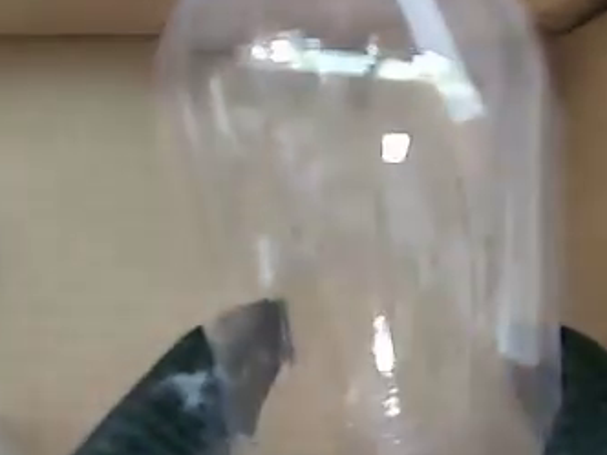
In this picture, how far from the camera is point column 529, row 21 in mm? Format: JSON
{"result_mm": 128}

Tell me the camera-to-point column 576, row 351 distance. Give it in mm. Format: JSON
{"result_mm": 124}

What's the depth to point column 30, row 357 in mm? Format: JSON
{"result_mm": 152}

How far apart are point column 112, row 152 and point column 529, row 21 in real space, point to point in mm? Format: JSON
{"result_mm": 73}

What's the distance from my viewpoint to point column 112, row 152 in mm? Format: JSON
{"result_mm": 146}

